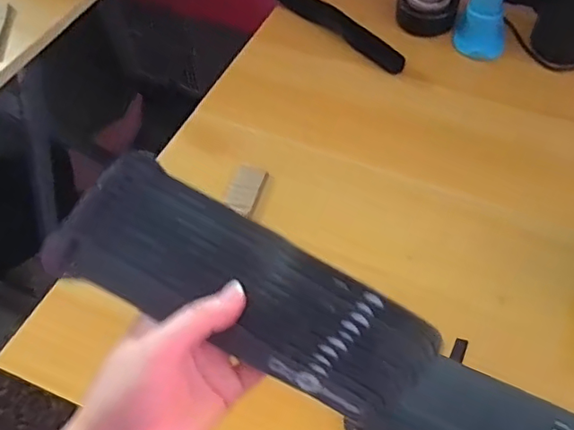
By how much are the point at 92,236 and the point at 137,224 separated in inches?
0.98

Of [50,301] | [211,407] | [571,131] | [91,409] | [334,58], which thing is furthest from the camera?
[334,58]

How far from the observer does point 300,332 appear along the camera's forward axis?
290 millimetres

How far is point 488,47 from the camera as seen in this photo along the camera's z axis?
644 mm

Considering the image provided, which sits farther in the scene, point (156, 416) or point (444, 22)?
point (444, 22)

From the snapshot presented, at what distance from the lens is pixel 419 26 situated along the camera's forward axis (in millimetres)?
675

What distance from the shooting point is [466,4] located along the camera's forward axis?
657 millimetres

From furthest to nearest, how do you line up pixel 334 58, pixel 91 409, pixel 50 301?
pixel 334 58 → pixel 50 301 → pixel 91 409

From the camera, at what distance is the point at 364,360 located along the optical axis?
28.0cm

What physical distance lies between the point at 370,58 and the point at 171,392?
478 mm

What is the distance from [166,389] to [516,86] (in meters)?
0.52

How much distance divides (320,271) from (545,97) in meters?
0.44

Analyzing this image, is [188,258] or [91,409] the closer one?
[91,409]

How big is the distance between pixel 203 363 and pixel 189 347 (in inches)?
1.36

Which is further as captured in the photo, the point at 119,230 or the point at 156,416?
the point at 119,230

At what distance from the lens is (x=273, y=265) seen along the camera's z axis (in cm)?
29.0

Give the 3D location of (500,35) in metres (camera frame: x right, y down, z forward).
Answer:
(0.253, -0.209, 0.641)

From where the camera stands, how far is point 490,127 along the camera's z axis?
1.968 ft

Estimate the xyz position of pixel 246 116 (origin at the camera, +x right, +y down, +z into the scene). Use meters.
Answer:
(-0.042, -0.104, 0.602)

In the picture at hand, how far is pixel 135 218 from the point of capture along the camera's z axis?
299mm

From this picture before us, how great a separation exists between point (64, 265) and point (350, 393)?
0.562 ft

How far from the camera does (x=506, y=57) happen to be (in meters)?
0.64

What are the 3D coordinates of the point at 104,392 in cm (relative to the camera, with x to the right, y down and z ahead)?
(-9.2, 9.1, 27.2)
